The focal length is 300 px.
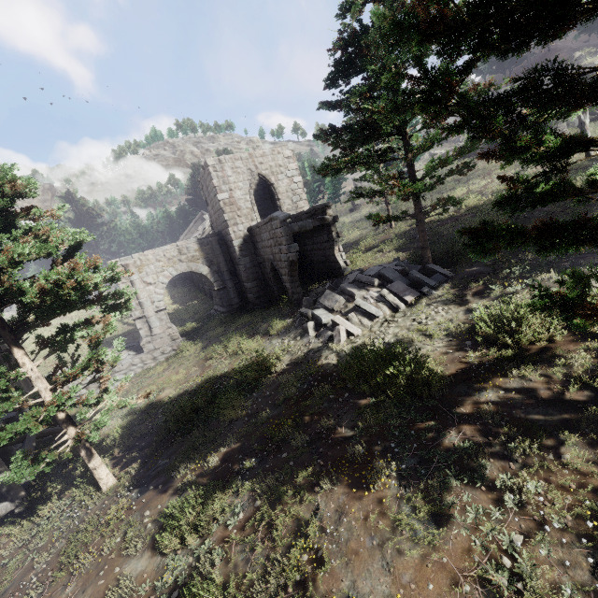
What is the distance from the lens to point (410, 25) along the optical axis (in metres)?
3.15

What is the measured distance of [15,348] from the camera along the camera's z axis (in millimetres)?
7461

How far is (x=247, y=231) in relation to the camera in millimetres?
19438

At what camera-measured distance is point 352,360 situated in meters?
8.27

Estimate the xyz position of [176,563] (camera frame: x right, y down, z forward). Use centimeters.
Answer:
(-218, 469, 530)

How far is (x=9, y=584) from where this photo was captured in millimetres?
7020

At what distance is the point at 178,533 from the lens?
19.3ft

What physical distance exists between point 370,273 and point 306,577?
10546 millimetres

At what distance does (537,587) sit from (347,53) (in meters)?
14.1

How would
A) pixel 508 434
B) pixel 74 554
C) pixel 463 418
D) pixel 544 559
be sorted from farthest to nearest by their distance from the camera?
pixel 74 554, pixel 463 418, pixel 508 434, pixel 544 559

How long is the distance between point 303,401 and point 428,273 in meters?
7.46

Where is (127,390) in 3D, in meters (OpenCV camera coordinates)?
(-9.61, 5.10, 16.75)

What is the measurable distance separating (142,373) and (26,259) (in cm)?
1306

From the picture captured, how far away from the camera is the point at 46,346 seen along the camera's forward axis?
8312mm

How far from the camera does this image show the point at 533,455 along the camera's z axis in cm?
452

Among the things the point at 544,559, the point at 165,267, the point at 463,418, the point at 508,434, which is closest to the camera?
the point at 544,559

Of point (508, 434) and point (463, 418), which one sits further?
point (463, 418)

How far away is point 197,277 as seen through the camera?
107 feet

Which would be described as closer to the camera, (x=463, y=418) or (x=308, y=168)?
(x=463, y=418)

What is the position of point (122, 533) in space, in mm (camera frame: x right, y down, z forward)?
(-3859, 5128, 6551)

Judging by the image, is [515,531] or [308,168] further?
[308,168]

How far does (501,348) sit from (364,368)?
308 centimetres

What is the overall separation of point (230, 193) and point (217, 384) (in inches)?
483
